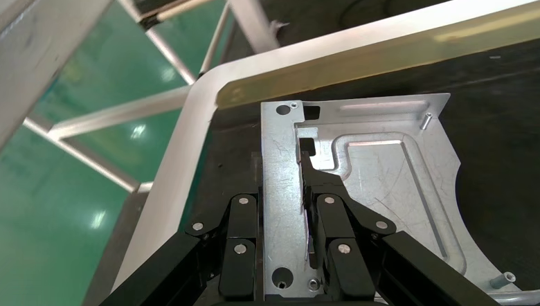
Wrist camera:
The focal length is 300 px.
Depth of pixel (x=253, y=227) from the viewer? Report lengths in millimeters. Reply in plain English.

It's about 104 mm away.

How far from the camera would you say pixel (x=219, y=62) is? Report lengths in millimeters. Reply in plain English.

Pixel (x=219, y=62) sits about 1161 mm away.

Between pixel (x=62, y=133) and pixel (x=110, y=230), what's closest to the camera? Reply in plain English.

The nearer one is pixel (x=62, y=133).

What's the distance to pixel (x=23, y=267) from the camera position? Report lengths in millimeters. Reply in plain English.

That's 732 mm.

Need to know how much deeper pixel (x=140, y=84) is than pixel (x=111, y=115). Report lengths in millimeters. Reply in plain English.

Pixel (x=140, y=84) is 443 mm farther back.

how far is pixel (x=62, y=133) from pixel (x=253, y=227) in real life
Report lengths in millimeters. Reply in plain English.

Somewhere around 813 mm.

